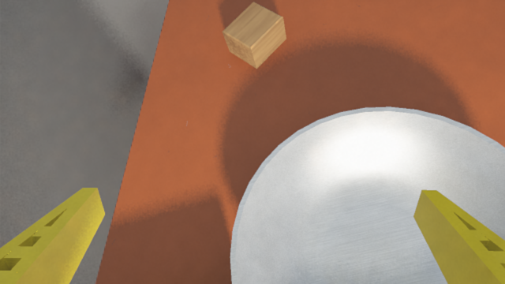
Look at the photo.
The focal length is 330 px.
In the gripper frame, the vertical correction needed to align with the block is 1 centimeter up.
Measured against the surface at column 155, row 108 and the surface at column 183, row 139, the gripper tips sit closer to the surface at column 183, row 139.
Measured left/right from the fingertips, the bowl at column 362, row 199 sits 7 centimeters right.
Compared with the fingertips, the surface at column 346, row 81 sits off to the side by 7 centimeters right.
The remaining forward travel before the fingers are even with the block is 20 centimeters.
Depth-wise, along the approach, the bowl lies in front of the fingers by 9 centimeters.
